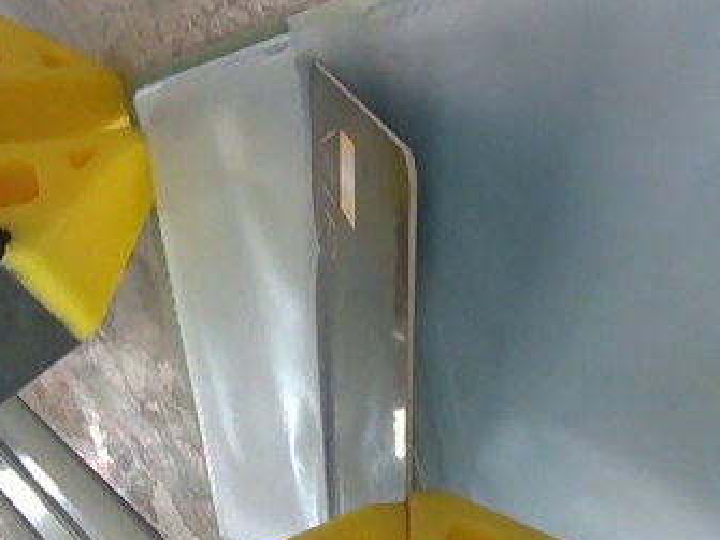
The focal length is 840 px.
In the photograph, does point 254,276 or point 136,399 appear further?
point 136,399

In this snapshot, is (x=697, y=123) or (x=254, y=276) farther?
(x=254, y=276)

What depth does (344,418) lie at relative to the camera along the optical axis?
0.145 m

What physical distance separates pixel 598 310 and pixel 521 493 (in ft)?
0.120

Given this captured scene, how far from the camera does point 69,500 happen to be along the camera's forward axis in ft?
0.959

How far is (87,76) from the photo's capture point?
0.176 m

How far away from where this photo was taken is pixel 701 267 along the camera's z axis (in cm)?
9.9

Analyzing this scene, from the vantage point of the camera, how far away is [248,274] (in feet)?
0.535

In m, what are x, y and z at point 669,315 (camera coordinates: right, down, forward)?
(0.039, 0.006, 0.104)

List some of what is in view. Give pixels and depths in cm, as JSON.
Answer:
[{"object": "credit card", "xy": [362, 297], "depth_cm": 13.0}]

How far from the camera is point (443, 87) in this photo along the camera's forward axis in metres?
0.120

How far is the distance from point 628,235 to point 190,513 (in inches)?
6.23

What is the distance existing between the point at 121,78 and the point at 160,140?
2.2 cm

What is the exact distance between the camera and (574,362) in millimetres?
117

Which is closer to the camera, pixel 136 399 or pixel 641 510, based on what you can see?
pixel 641 510

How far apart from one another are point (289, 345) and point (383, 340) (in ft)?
0.118

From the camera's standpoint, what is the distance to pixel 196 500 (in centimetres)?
22.0

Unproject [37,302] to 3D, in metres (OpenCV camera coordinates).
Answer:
(-0.061, 0.006, 0.161)
